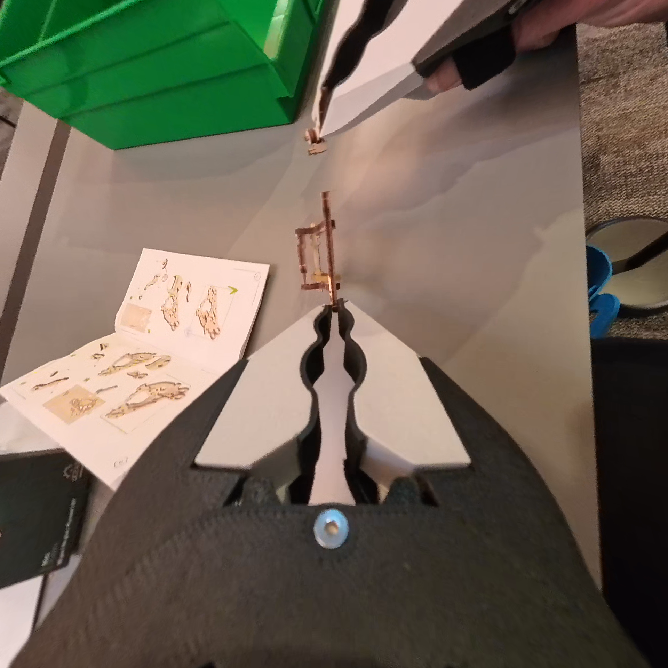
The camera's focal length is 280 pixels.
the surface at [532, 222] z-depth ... 6.1 in.
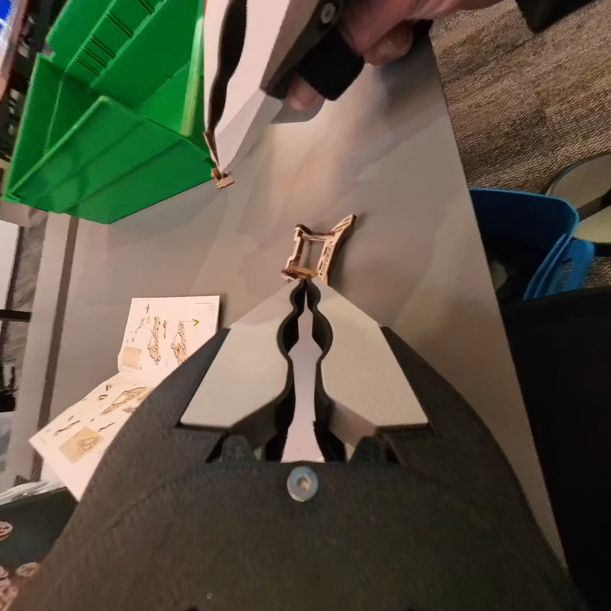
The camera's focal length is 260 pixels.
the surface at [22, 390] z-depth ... 18.8 in.
